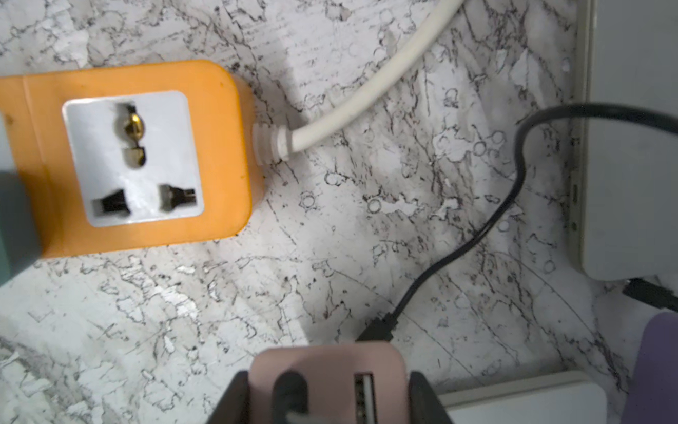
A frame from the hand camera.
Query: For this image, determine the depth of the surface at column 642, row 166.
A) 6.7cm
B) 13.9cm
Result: B)
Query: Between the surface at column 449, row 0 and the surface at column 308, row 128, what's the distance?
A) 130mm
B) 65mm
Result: B)
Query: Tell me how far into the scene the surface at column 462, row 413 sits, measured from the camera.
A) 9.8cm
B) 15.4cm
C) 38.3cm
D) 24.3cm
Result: B)
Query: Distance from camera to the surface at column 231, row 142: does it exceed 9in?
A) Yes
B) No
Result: B)
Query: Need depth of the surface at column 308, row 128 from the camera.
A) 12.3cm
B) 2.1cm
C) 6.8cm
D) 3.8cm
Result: A)
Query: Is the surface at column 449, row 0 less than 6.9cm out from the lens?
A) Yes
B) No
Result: B)
